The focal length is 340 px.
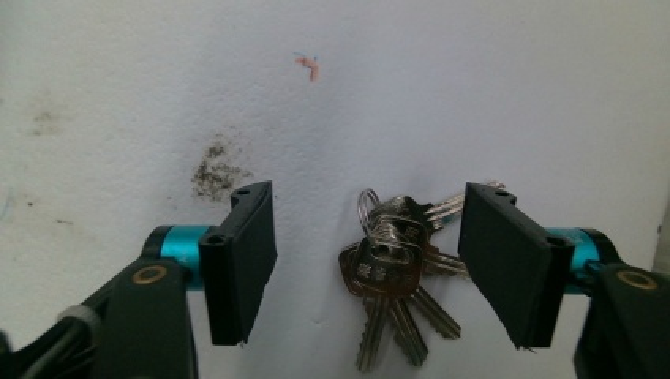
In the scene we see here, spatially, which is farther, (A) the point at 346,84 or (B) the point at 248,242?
(A) the point at 346,84

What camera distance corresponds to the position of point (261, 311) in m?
0.129

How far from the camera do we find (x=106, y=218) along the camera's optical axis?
0.134m

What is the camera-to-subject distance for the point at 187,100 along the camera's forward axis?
136mm

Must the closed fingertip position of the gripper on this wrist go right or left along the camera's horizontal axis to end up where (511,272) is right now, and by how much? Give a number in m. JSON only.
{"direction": "right", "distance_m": 0.029}

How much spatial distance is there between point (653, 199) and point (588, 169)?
28 millimetres

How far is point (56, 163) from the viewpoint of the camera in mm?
135

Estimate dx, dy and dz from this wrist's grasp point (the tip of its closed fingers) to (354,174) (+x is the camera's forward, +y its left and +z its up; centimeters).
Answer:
(2.1, 0.2, 1.2)

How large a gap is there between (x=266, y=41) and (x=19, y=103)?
0.102 m

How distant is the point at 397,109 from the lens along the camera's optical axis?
135 mm

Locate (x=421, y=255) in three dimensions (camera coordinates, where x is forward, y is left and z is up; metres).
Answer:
(0.124, -0.032, -0.024)

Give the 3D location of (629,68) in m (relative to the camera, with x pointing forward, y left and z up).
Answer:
(0.136, -0.119, 0.048)

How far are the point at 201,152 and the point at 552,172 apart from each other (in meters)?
0.139

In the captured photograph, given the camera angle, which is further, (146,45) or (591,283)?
(146,45)

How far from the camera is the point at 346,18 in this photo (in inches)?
5.39

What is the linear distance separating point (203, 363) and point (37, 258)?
0.255 ft

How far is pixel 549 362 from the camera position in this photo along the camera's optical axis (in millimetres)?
130

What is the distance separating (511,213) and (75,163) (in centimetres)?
15.6

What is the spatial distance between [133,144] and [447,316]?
14.0 cm

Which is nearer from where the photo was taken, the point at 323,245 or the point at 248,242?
the point at 248,242

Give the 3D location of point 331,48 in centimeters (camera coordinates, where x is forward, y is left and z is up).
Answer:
(13.6, 0.1, 5.6)

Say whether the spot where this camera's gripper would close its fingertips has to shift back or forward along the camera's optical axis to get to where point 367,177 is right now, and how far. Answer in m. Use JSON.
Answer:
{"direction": "forward", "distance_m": 0.021}

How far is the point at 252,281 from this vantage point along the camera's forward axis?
0.257 feet

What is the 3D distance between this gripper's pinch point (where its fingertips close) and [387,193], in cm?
2.3

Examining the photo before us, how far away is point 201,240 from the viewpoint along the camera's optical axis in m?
0.069
